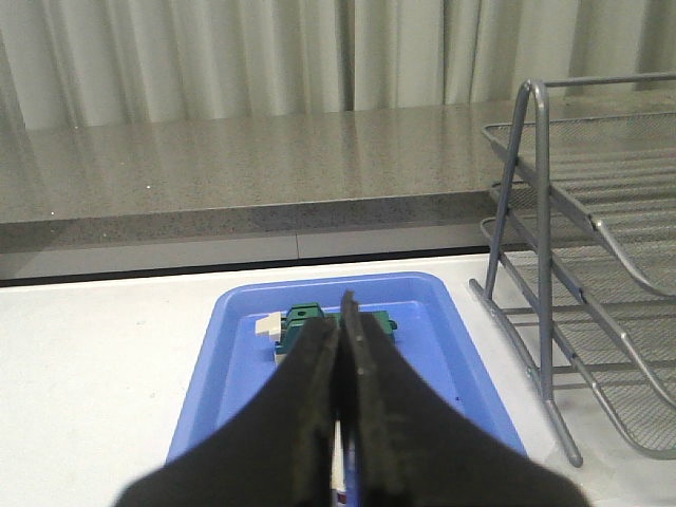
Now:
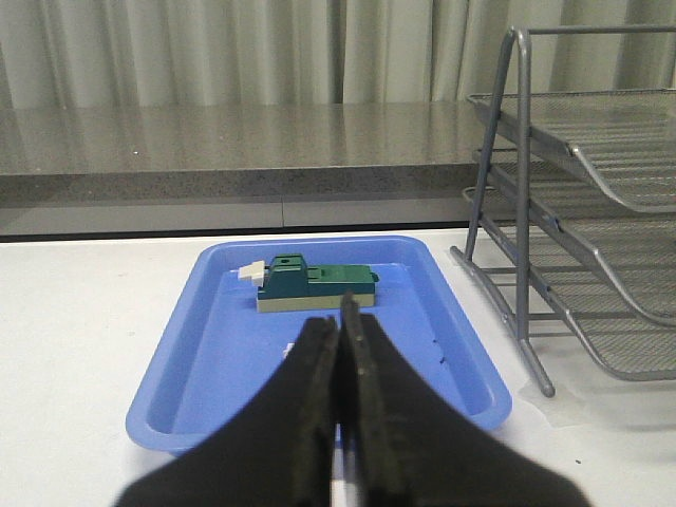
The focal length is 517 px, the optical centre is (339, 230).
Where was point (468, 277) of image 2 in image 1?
[488, 316]
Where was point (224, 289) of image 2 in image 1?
[241, 338]
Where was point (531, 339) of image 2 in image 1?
[556, 394]
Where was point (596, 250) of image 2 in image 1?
[623, 333]
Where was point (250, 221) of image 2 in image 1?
[265, 255]
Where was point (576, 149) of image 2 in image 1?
[599, 223]
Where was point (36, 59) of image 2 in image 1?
[45, 81]
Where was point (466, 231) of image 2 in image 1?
[485, 261]
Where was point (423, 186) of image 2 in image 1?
[438, 215]
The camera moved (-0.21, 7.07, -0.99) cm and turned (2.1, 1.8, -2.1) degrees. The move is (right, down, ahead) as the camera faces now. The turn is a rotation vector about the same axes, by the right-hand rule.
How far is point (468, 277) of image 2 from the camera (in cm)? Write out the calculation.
Same point in image 1: (488, 316)
Lens distortion: small
Corrected for the turn = (488, 316) rotated by (-2.1, -1.8, 2.1) degrees = (468, 340)
Parallax in y = 340 - 277 = 63 px
Pixels from centre = 340 - 230 = 110 px
Depth = (focal length * move down - pixels from centre * move ahead) / parallax = (517 * 7.07 - 110 * (-0.99)) / 63 = (3655.19 - (-108.9)) / 63 = 3764.09 / 63 = 59.7 cm
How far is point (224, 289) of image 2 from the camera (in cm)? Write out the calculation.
Same point in image 1: (241, 338)
Lens distortion: small
Corrected for the turn = (241, 338) rotated by (-2.1, -1.8, 2.1) degrees = (219, 355)
Parallax in y = 355 - 289 = 66 px
Pixels from centre = 355 - 230 = 125 px
Depth = (focal length * move down - pixels from centre * move ahead) / parallax = (517 * 7.07 - 125 * (-0.99)) / 66 = (3655.19 - (-123.75)) / 66 = 3778.94 / 66 = 57.3 cm
